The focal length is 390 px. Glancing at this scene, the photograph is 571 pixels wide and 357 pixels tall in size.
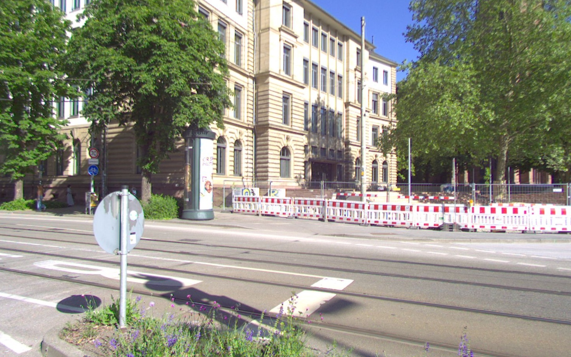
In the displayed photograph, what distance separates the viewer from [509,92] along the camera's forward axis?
30.6 meters

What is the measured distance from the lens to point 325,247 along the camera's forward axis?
34.9ft

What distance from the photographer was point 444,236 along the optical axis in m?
13.8

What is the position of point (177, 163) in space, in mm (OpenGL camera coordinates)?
(-7387, 957, -26516)

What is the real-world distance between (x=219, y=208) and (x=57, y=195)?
14906 mm

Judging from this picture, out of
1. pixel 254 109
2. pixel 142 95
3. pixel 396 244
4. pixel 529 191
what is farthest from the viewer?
pixel 529 191

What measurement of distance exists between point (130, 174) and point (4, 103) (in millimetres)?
8851

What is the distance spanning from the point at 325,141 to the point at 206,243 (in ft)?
109

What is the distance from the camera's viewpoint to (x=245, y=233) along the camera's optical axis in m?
14.8

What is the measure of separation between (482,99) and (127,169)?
1000 inches

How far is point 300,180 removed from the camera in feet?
124

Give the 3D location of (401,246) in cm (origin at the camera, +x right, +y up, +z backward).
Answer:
(331, -188, -1135)

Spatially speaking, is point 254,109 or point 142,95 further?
point 254,109

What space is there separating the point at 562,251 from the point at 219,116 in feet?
52.3

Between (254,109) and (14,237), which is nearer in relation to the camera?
(14,237)

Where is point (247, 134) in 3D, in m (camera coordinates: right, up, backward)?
(-3.37, 3.72, -34.11)

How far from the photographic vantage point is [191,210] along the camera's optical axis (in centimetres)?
1906

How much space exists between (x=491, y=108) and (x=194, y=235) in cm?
2230

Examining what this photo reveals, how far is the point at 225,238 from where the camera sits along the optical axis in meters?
12.4

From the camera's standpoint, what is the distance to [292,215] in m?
21.0

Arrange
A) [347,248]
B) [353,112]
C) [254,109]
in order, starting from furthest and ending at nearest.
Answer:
[353,112]
[254,109]
[347,248]

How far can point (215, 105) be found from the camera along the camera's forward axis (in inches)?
905

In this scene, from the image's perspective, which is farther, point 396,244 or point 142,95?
point 142,95
